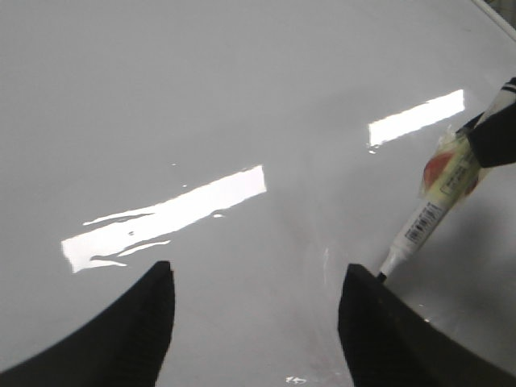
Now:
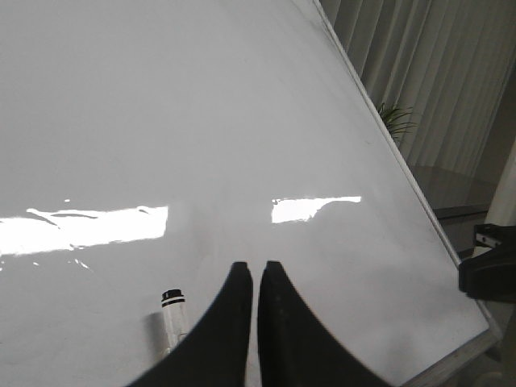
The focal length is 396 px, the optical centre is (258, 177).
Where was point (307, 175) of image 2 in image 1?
[402, 98]
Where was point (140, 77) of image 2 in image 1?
[168, 53]
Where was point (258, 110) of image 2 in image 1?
[318, 39]
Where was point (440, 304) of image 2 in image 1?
out of view
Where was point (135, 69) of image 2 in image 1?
[159, 45]
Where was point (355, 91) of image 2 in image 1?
out of view
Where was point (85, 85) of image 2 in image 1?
[109, 85]
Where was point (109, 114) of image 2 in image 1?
[144, 111]
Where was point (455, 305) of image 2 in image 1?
out of view
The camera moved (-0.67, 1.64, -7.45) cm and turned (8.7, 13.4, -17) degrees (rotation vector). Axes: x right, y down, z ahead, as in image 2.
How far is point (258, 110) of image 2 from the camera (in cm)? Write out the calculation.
Same point in image 1: (318, 39)
Lens distortion: small
Corrected for the turn = (318, 39) rotated by (-8.7, -13.4, 17) degrees = (253, 113)
Disparity in x = 253 - 258 = -5 px, too small to triangulate
Depth by eye ≈ 48.4 cm
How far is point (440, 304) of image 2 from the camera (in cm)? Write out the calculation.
Same point in image 1: out of view, so can't triangulate
Depth by eye ≈ 51.2 cm
